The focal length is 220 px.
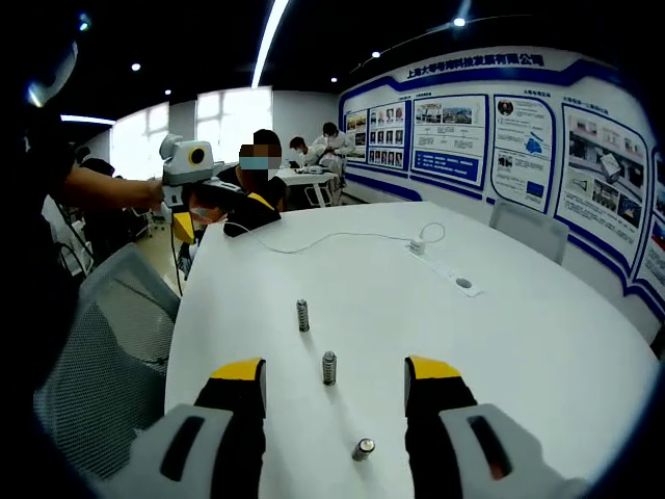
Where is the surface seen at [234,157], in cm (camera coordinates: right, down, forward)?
(-211.1, -206.9, 385.2)

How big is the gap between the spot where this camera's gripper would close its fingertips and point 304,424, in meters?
0.146

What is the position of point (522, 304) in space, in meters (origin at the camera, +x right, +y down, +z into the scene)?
(0.430, 0.108, 0.363)

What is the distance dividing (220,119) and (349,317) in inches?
190.20

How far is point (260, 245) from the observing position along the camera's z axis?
0.602m

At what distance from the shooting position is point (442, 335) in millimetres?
313

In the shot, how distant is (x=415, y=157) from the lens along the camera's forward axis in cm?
264.1

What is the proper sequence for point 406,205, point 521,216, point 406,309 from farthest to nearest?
1. point 406,205
2. point 521,216
3. point 406,309

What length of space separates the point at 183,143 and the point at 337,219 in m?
0.637

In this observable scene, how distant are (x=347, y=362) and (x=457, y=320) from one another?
0.216 metres

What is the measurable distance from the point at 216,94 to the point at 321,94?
7.580 ft

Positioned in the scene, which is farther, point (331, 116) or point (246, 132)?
point (331, 116)

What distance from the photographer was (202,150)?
0.242 m

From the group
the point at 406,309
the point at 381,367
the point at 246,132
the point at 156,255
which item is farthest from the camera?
the point at 246,132

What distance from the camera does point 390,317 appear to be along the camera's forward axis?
0.356m

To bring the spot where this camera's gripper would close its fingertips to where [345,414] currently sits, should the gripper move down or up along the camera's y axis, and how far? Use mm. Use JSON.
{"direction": "down", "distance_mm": 118}

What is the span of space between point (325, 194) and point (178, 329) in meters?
2.491

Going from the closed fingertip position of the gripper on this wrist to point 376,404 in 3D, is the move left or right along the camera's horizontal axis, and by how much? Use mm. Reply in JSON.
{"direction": "right", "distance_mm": 44}

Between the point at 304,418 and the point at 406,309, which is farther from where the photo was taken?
the point at 406,309

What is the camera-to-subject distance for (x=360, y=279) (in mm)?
462

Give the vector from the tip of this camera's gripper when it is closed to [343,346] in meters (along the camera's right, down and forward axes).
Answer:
(0.006, 0.068, 0.175)

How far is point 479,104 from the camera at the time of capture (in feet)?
4.842

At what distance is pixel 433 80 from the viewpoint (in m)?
1.859

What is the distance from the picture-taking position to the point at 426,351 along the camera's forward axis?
0.937 feet

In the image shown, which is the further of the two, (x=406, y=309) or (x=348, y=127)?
(x=348, y=127)

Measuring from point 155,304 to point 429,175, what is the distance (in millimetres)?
2912

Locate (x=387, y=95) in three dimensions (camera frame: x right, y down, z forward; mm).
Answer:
(806, -2580, 2718)
